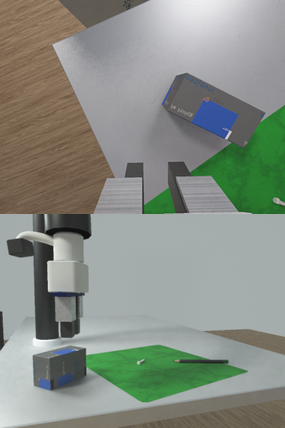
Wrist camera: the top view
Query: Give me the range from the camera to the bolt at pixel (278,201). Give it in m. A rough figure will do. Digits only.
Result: 0.25
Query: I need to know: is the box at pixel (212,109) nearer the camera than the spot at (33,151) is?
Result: yes
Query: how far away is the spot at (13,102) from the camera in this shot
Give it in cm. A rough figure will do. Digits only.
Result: 103
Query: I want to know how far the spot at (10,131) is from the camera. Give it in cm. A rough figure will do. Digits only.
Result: 105
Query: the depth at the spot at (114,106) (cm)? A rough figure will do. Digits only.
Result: 24
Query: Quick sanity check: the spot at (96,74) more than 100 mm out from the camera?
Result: yes
